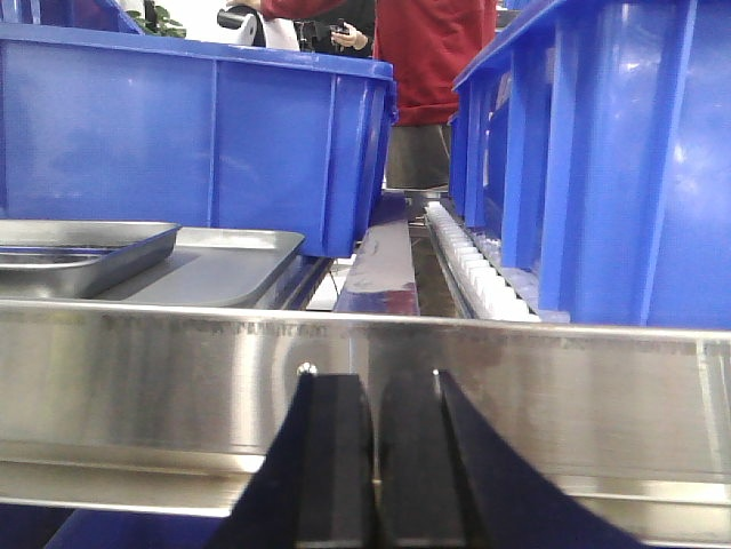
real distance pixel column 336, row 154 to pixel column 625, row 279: 29.3 centimeters
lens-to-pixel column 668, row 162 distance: 23.7 centimeters
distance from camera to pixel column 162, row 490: 24.2 centimeters
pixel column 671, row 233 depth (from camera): 24.8 centimeters
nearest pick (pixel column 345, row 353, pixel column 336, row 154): Pixel column 345, row 353
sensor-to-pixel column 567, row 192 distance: 27.3 centimeters
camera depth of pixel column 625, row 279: 25.4 centimeters
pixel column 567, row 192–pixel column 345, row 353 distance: 13.3 centimeters
